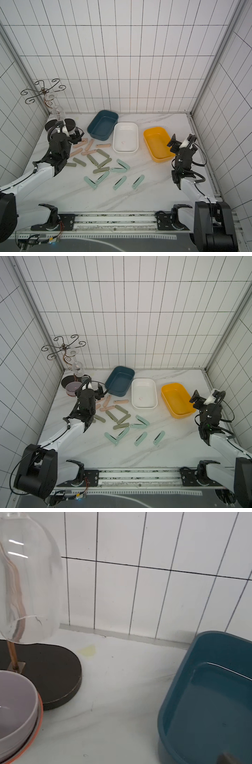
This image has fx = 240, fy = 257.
Estimate the camera's range to point x=214, y=694. [inches] No need to be exact. Number only. 16
Quick one: point x=48, y=543 nearer the lens than the blue box at x=238, y=710? Yes.
I'm wondering how far point x=210, y=696 is from point x=48, y=543. [inches] No need to be exact. Number only. 13
Out of point x=81, y=654 and point x=181, y=723, which is closer in? point x=181, y=723
